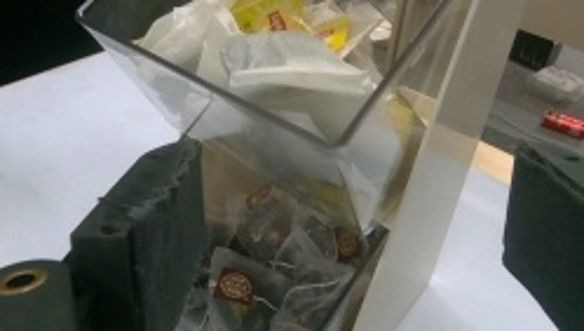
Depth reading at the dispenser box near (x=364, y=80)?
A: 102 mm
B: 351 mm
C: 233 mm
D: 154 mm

D

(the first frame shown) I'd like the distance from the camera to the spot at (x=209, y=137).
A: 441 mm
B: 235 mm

B

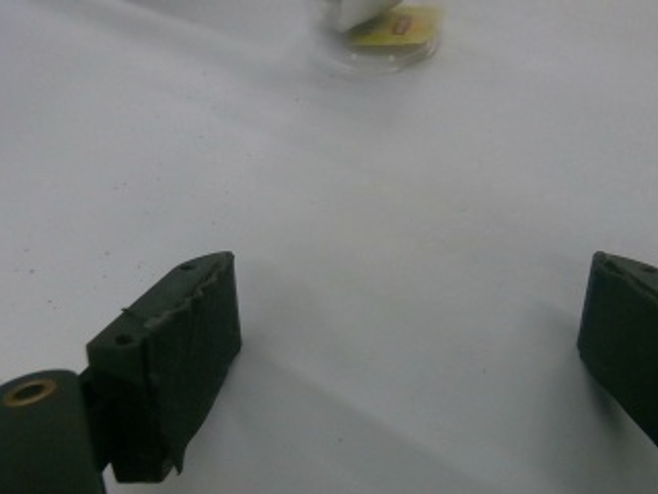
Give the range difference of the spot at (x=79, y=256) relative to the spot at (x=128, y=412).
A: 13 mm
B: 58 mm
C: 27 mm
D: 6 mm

B

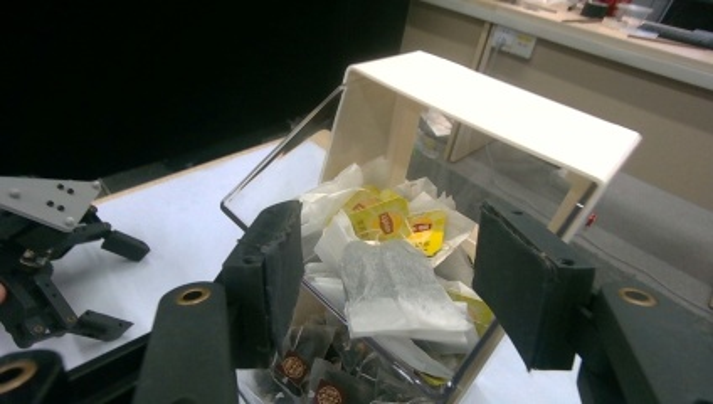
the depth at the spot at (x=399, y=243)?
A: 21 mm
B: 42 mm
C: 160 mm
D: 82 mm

C

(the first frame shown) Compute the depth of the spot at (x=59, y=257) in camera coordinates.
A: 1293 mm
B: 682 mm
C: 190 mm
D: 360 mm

D

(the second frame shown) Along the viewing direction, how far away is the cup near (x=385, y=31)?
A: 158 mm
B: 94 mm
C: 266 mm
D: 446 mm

A

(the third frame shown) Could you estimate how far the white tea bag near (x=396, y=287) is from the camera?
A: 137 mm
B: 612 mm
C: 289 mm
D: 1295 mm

A

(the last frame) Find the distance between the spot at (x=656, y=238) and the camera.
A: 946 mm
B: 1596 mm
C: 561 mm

B

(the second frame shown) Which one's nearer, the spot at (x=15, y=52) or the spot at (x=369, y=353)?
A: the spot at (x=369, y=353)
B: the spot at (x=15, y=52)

A

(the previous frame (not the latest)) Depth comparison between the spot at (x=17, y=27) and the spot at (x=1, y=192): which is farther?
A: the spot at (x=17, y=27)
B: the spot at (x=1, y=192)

A

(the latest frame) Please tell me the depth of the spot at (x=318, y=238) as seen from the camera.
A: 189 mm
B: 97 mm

A

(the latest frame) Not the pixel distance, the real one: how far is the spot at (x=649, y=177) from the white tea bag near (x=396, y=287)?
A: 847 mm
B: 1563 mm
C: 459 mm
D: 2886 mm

B

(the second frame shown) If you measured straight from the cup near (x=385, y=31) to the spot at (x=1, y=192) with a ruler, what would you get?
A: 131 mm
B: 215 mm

A

